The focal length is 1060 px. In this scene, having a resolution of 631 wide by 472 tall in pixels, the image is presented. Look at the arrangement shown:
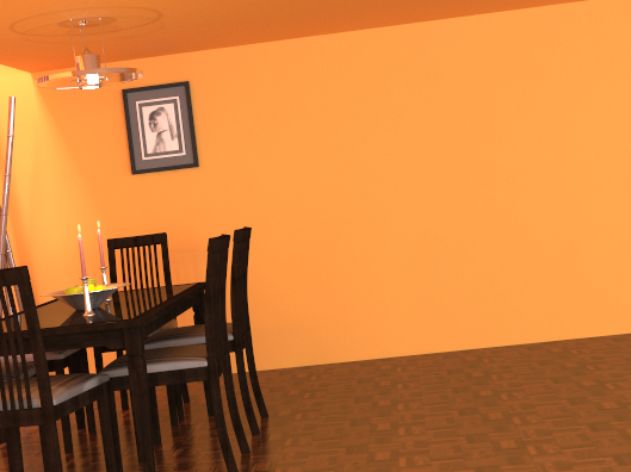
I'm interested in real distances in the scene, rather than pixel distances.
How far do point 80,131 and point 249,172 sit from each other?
937 mm

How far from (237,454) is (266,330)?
1765 millimetres

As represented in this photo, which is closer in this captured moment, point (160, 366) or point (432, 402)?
point (160, 366)

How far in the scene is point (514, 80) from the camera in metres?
5.43

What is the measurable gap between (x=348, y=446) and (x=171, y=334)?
88 cm

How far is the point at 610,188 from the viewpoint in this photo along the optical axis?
543 centimetres

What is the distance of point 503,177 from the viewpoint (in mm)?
5461

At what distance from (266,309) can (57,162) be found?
53.7 inches

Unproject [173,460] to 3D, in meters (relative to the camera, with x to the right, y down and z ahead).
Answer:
(-0.52, 0.82, 3.87)

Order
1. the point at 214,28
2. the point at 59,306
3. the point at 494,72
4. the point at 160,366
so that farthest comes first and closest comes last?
the point at 494,72 > the point at 214,28 > the point at 59,306 > the point at 160,366

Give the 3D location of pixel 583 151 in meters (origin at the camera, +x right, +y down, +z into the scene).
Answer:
(1.37, -0.43, 5.43)

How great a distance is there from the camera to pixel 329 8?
15.4 feet

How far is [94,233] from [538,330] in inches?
93.9

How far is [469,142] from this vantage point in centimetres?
546

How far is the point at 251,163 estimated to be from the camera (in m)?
5.55

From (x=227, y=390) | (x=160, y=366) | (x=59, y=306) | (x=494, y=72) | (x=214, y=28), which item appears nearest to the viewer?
(x=160, y=366)

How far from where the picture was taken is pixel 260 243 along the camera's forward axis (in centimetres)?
557

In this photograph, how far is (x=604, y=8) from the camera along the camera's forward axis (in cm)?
538

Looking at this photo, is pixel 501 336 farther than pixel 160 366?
Yes

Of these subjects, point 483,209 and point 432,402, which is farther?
point 483,209

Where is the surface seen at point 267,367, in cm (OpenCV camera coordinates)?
(-25, 69, 560)

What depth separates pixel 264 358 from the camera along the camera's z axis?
5602 millimetres

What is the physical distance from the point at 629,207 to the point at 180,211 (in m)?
2.32
